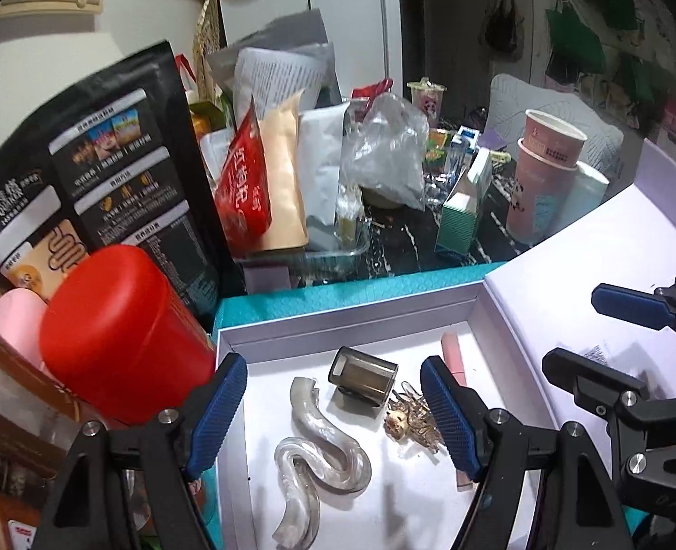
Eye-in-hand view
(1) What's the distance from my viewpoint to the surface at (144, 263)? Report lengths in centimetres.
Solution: 13.6 cm
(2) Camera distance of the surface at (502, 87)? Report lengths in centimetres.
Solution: 55.5 cm
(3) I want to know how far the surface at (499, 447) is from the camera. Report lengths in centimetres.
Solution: 5.8 cm
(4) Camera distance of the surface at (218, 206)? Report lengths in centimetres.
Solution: 28.4 cm
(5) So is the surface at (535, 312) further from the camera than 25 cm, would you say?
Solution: no
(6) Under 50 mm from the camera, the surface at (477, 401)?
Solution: no
